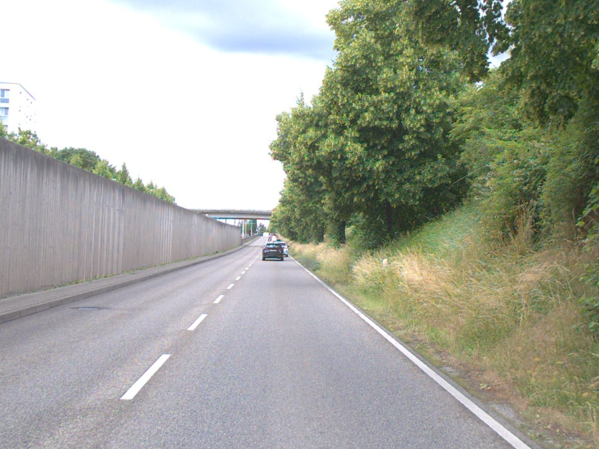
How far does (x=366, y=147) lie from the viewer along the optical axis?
2688cm

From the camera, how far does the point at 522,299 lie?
11.7 meters

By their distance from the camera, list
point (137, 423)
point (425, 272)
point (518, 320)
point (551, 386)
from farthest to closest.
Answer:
point (425, 272), point (518, 320), point (551, 386), point (137, 423)

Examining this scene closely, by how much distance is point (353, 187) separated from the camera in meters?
27.5

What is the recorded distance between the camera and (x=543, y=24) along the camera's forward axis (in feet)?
26.1

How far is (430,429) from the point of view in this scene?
6.44 meters

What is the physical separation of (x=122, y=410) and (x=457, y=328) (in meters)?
7.12

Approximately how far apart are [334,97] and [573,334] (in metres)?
19.4

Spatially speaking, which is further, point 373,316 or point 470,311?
point 373,316

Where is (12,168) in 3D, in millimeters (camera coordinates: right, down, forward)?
(-6360, -1184, 17272)

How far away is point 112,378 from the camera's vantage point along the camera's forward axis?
8.56 meters

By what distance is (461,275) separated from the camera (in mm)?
15687

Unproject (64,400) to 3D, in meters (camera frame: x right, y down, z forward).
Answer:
(-2.27, 1.62, 7.48)

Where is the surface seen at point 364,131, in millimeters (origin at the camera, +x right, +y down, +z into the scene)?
(2276, -3075, 27231)

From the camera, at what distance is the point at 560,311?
9.63 metres

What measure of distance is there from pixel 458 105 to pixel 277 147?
22.9ft

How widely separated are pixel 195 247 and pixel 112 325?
149 feet

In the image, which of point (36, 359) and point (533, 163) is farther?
point (533, 163)

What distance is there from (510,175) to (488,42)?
821 centimetres

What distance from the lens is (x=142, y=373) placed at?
9033 mm

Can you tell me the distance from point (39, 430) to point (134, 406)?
104cm

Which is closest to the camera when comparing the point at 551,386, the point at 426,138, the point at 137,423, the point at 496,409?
the point at 137,423
